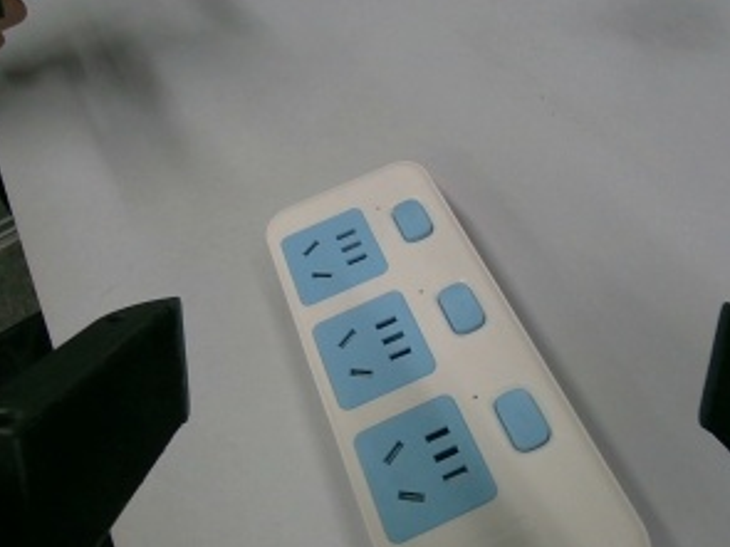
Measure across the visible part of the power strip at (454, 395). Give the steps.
Physical size ≈ 6.8 cm
Edge pixels: (343, 451), (538, 353)
Size in pixels = √((538 - 343)² + (451 - 353)²) = 218 px
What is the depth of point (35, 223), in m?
0.28
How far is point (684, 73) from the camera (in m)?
0.26
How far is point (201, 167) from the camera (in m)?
0.28
